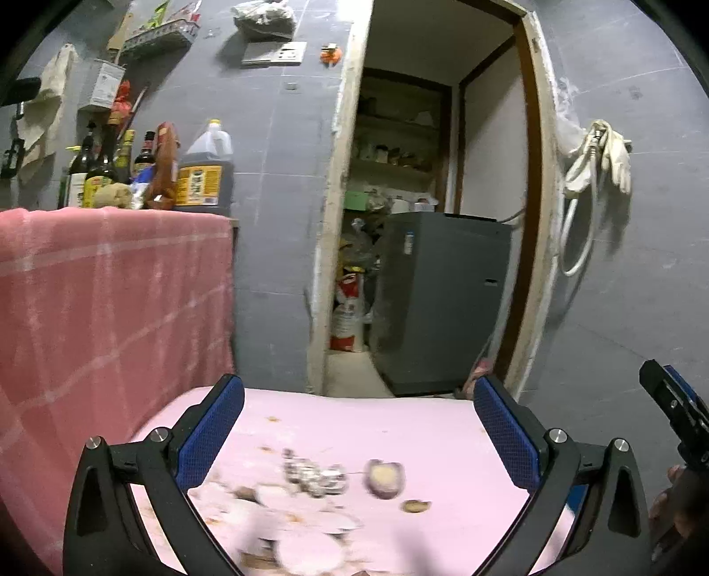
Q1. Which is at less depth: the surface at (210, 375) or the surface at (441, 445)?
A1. the surface at (441, 445)

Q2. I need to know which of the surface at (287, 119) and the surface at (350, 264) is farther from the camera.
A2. the surface at (350, 264)

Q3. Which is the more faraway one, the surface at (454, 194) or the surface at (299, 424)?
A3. the surface at (454, 194)

